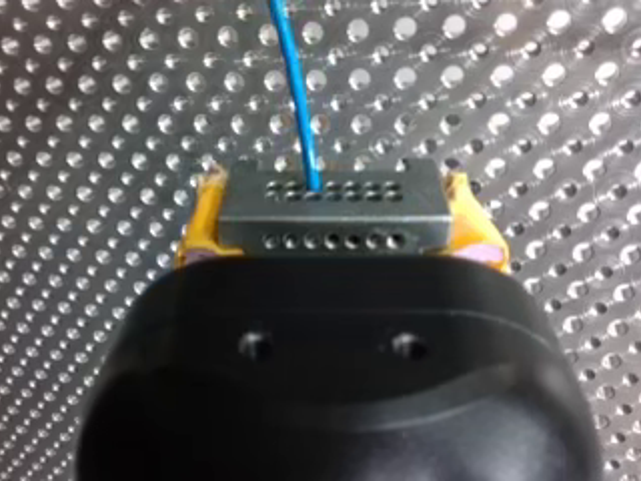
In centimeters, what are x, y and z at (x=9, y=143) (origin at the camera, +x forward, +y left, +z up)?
(33.5, 17.4, 5.4)

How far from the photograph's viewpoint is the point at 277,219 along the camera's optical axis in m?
0.110

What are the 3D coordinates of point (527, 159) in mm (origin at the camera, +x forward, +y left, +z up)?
(265, -91, 35)

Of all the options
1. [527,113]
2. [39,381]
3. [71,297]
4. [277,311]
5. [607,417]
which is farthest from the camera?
[39,381]

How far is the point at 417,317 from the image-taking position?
75mm

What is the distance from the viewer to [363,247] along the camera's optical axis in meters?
0.114

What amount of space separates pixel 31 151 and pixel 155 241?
84 millimetres

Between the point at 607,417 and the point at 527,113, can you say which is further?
the point at 607,417

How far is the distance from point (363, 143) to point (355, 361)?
0.221 metres

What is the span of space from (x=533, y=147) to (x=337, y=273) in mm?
205

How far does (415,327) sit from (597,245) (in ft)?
0.762

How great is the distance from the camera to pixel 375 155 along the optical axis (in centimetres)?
28.2

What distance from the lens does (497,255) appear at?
4.51 inches

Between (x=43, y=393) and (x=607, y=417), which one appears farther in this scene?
(x=43, y=393)

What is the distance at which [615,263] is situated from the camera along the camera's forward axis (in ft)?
0.907

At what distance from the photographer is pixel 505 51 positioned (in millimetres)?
247

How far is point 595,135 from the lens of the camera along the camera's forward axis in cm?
25.3

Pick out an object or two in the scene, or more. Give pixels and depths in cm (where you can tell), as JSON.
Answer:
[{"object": "grey connector", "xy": [333, 205], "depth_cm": 11.4}, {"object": "blue cable", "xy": [295, 81]}]
